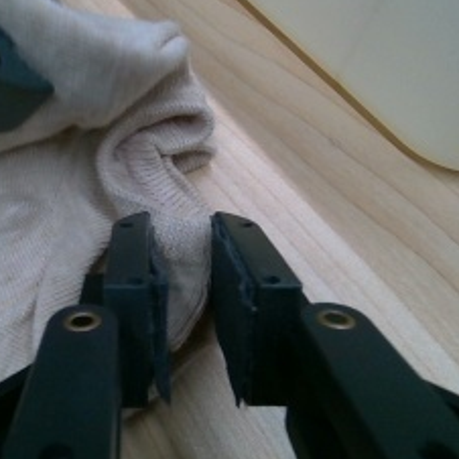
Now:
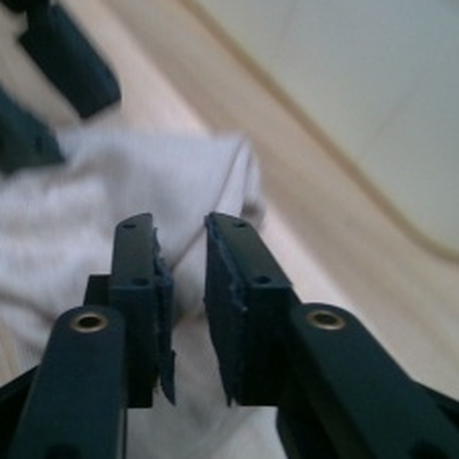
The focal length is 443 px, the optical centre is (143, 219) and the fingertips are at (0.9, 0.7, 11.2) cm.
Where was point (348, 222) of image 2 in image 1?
[330, 143]
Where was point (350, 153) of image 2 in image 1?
[329, 68]
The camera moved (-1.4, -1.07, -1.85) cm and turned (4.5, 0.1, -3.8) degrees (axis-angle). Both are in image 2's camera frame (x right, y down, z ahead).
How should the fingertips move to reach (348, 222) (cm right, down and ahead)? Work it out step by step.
In image 1: (330, 143)
Lens distortion: small
Without the rotation = (330, 143) rotated by (-4.5, -0.1, 3.8) degrees = (331, 191)
Disparity in y = 191 - 222 = -31 px
Pixels from centre = 191 - 219 = -28 px
Depth = (focal length · move down - pixels from centre · move ahead) / disparity = (443 · (-1.07) - (-28) · (-1.85)) / (-31) = (-474.01 - 51.8) / (-31) = -525.81 / (-31) = 17.0 cm
Right of the camera = (x - centre x) · depth / focal length = (348 - 143) · 17.0 / 443 = 7.9 cm
Down from the camera = (y - centre y) · depth / focal length = (222 - 219) · 17.0 / 443 = 0.1 cm
From the fingertips = (right, down, depth) - fingertips = (7.9, 0.1, 17.0) - (0.9, 0.7, 11.2) = (7.0, -0.6, 5.8) cm
Between the fingers? no
